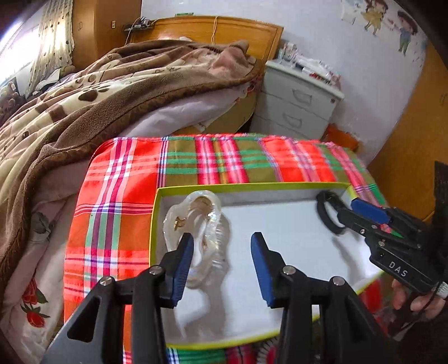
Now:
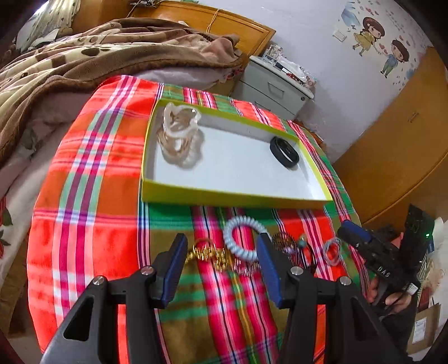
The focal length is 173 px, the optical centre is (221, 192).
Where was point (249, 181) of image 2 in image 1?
hidden
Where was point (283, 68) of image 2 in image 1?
[303, 68]
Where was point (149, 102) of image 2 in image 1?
[150, 180]
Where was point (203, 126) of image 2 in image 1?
[227, 206]
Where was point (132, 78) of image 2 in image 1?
[126, 142]
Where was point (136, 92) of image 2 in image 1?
[133, 166]
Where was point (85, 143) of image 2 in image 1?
[88, 265]
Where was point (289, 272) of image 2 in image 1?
on the gripper
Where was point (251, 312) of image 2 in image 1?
out of view
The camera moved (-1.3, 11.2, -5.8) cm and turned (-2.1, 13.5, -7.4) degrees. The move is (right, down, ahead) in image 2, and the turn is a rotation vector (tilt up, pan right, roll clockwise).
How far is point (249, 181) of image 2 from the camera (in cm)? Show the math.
Same point in image 1: hidden, so can't triangulate
Depth by eye ≈ 23.0 cm
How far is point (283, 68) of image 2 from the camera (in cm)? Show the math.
Same point in image 1: (303, 68)
Lens distortion: too large to triangulate
Depth by eye ≈ 80.9 cm
